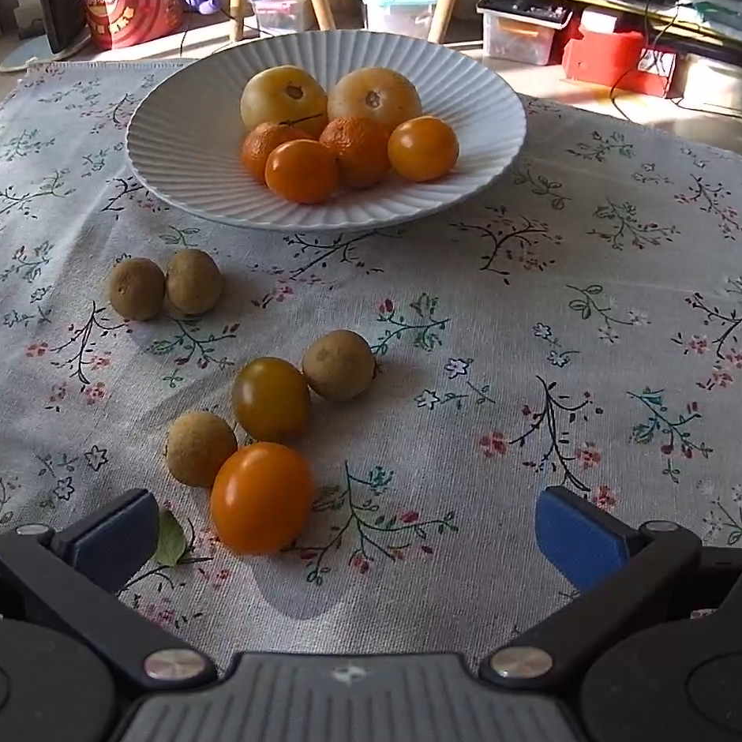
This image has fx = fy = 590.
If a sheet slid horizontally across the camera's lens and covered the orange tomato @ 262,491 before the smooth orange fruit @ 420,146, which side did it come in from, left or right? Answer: left
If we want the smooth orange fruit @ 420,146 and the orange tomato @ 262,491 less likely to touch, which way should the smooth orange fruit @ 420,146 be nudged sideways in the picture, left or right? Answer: right
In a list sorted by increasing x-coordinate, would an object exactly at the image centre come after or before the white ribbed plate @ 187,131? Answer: after
